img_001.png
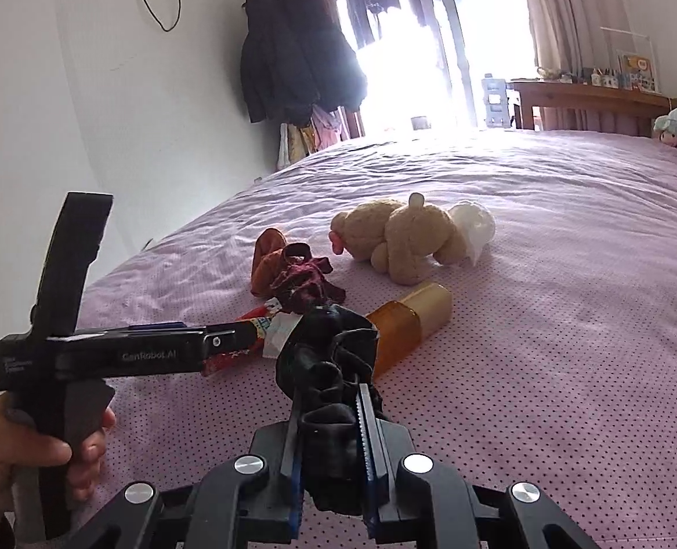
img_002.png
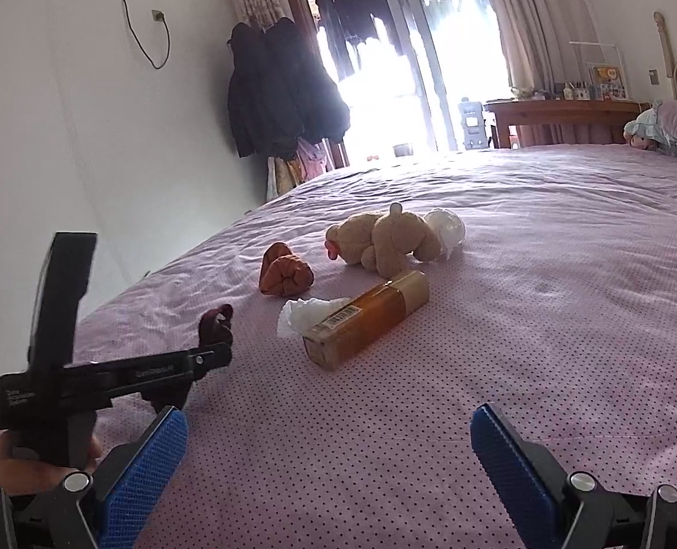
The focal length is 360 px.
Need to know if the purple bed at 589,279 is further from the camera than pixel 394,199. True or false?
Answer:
false
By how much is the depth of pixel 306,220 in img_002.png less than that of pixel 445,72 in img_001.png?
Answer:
1.45 metres
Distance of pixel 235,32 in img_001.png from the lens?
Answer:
around 1.85 metres
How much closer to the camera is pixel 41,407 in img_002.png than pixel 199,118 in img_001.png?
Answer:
1.58 metres
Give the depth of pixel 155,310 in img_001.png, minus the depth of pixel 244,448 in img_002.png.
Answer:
0.17 metres
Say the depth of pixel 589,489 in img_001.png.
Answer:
around 0.11 metres
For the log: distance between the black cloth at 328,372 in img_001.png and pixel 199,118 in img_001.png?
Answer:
around 1.97 metres
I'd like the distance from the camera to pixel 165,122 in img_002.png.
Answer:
around 1.63 metres
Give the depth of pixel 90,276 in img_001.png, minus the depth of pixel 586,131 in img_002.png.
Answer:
-0.66 metres
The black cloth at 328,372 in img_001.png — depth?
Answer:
around 0.11 metres
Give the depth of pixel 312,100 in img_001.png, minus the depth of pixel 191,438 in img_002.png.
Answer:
1.81 metres
